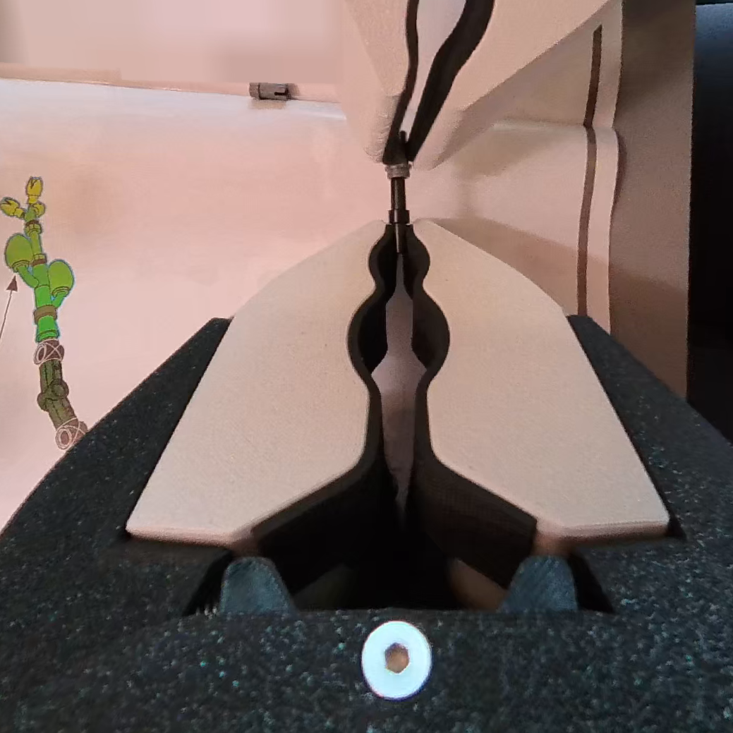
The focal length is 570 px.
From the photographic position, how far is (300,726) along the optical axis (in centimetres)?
5.2

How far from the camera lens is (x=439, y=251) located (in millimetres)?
110

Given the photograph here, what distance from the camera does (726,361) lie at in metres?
0.268

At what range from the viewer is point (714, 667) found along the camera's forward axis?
53 mm

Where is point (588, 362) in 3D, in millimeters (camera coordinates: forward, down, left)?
(86, -2, -34)

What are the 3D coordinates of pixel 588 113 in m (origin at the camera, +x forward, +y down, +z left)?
(0.141, -0.069, -0.061)

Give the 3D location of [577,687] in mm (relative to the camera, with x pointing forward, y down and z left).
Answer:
(53, 26, -18)

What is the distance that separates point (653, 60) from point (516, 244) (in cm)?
6.6

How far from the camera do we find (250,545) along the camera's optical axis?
2.72 inches

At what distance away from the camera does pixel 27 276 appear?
15.3cm

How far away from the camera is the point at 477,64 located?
0.091 meters

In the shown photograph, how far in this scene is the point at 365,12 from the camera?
0.279ft

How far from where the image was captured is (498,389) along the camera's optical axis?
0.083 m
